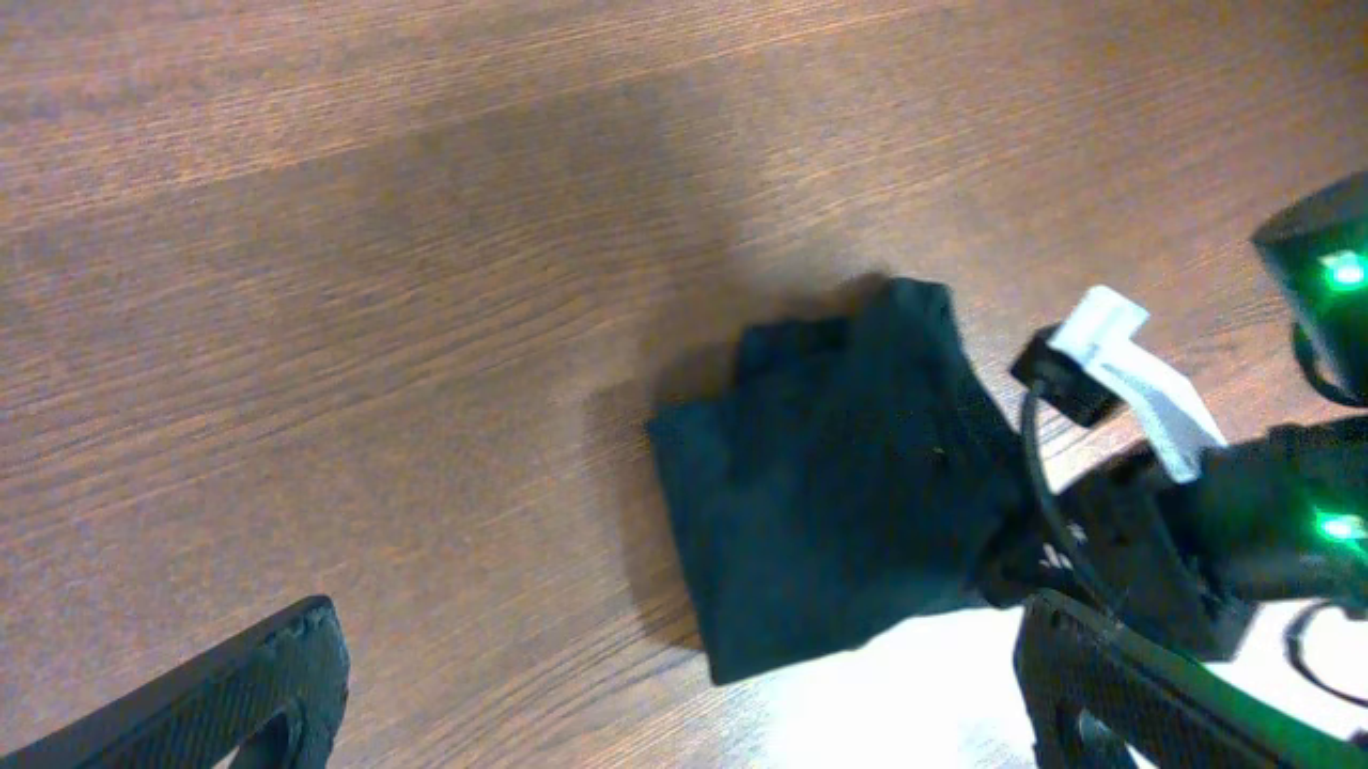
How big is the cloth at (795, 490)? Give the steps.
Real size ~ 16.9 cm
Edges: (673, 532), (1002, 419)
Apparent size = sqrt((1002 - 673)**2 + (532 - 419)**2) = 348 px
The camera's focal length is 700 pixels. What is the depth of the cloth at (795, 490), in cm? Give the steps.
Depth = focal length * real size / apparent size = 700 * 16.9 / 348 = 34.0 cm
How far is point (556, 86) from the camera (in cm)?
31.6
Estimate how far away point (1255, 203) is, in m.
0.501
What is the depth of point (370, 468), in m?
0.282
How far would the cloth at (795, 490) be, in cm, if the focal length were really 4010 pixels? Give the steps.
Depth = focal length * real size / apparent size = 4010 * 16.9 / 348 = 194.7 cm
